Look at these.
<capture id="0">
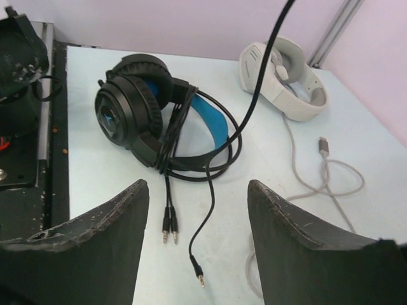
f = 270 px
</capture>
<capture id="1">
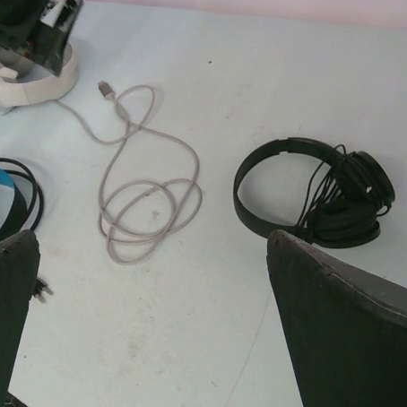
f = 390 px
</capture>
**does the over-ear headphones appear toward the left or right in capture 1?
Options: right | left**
right

